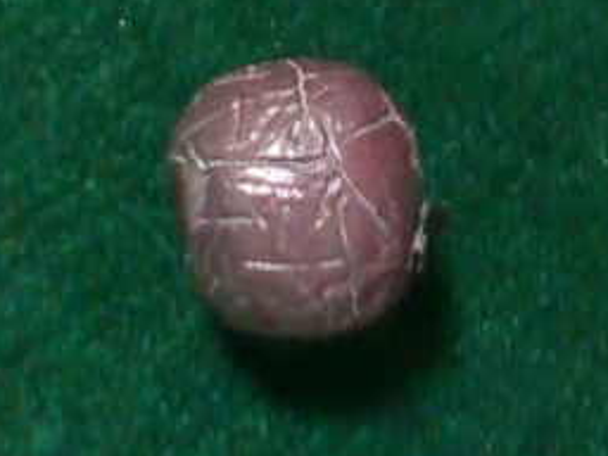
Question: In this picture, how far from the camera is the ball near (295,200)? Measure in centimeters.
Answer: 28.2

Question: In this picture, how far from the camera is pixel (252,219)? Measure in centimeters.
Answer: 28.4

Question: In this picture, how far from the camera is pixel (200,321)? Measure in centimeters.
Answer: 33.6

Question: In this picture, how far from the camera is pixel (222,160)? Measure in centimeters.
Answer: 28.7

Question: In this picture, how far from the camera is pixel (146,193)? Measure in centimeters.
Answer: 34.2

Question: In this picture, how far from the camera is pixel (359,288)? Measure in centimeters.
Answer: 29.2

